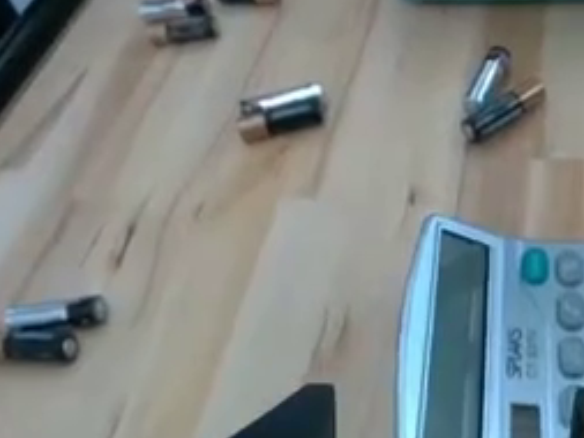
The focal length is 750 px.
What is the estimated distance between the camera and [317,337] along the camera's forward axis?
338mm

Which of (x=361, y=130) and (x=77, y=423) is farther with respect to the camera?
(x=361, y=130)

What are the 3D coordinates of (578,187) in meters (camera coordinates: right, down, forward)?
(0.140, -0.016, 0.354)

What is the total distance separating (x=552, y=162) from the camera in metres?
0.370

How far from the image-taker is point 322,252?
1.220 feet

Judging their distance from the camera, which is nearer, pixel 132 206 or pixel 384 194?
pixel 384 194

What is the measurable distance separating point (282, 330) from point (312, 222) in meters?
0.068

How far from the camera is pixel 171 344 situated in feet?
1.178

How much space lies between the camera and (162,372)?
34.9cm

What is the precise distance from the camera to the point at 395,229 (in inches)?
14.52

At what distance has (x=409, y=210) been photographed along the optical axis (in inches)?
14.76

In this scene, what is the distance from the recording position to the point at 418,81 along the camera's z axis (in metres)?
0.443

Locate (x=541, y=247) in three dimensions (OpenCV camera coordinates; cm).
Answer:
(10.4, 1.2, 30.3)

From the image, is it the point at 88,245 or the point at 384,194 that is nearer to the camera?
the point at 384,194

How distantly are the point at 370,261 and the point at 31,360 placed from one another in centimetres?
17.2

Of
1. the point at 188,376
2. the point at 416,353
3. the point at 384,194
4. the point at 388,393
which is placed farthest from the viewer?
the point at 384,194

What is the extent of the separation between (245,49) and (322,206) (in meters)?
0.165

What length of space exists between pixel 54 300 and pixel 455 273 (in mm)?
206

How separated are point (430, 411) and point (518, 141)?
7.41 inches

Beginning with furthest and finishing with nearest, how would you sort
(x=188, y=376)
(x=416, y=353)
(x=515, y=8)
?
(x=515, y=8) → (x=188, y=376) → (x=416, y=353)

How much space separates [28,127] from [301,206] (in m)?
0.218

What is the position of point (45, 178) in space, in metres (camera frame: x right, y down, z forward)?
(-0.147, -0.023, 0.477)

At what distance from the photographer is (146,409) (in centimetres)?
33.7
